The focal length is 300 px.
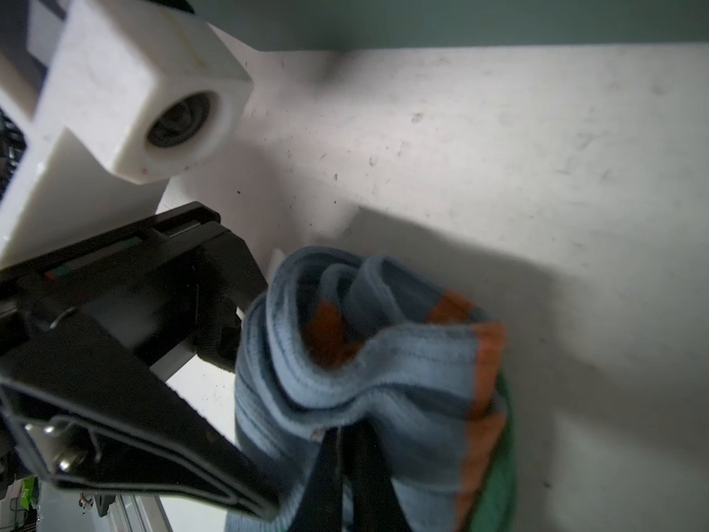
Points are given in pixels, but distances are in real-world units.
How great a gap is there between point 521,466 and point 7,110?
153mm

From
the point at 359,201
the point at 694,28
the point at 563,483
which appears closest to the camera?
the point at 694,28

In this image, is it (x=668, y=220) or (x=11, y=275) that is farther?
(x=11, y=275)

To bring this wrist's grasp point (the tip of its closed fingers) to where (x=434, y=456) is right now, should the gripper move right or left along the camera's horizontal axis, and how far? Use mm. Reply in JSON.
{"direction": "right", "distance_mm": 23}

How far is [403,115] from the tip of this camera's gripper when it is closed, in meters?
0.100

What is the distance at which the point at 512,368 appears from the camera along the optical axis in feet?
0.282

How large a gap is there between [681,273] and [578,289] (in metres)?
0.018

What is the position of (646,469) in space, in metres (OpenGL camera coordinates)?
(0.066, -0.043, -0.070)

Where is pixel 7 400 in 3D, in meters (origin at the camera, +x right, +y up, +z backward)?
(-0.086, -0.031, -0.073)

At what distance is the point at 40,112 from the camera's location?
0.064 m

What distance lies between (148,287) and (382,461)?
0.096 m

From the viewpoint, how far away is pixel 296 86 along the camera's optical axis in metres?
0.139

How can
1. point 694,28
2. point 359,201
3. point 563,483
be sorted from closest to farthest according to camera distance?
point 694,28
point 563,483
point 359,201

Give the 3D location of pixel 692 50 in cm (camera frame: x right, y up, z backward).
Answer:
(6.9, 4.1, -6.2)

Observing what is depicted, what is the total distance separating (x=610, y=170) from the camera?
6.9 cm

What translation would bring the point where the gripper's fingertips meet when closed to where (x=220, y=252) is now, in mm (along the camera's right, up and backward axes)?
(-54, 55, -29)

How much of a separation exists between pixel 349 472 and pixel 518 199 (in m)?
0.082

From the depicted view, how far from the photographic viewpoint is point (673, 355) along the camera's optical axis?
6.5cm

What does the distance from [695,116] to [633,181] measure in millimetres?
14

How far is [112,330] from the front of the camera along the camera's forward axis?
0.333 feet

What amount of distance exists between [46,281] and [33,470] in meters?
0.059

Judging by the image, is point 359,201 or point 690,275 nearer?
point 690,275

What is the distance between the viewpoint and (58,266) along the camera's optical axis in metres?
0.096

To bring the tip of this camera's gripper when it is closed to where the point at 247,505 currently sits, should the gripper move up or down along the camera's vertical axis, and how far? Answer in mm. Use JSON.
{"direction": "down", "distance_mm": 19}

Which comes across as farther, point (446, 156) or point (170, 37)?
point (446, 156)

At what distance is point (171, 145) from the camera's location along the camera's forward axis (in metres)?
0.079

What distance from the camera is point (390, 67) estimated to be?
0.345 ft
